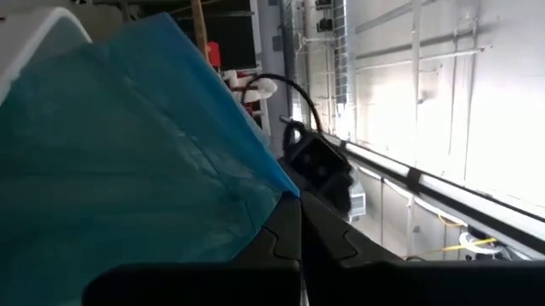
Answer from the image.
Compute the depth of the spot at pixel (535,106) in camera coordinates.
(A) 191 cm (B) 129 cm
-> (A)
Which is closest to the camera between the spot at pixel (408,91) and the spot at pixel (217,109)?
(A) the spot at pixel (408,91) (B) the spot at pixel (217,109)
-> (B)
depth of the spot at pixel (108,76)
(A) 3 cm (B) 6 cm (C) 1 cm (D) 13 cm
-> (D)
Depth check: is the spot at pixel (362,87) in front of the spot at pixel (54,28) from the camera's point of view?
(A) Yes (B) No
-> (B)
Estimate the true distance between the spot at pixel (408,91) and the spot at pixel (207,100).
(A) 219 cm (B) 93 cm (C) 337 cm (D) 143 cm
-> (C)
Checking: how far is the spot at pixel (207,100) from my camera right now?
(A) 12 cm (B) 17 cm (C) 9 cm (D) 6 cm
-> (A)
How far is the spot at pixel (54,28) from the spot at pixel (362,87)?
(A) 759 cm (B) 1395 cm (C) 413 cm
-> (C)
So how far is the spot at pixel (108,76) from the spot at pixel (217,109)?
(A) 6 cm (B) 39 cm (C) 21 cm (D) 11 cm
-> (A)
